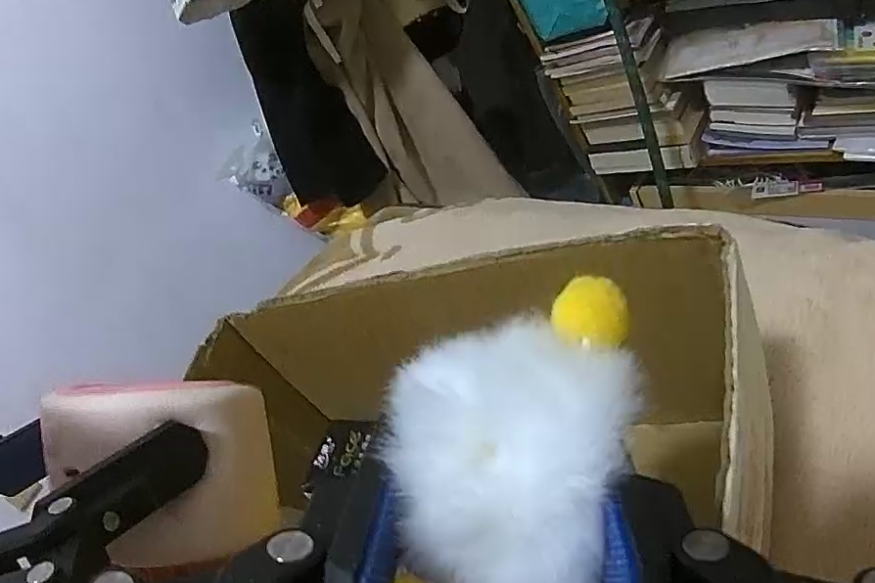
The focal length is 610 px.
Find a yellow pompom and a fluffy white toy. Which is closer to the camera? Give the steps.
Yellow pompom: at (590, 311), depth ≈ 12.9 cm
Fluffy white toy: at (517, 470), depth ≈ 9.7 cm
Compare the depths: 9.7 < 12.9
Answer: fluffy white toy
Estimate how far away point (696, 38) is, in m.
0.881
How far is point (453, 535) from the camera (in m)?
0.094
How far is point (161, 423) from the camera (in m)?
0.145
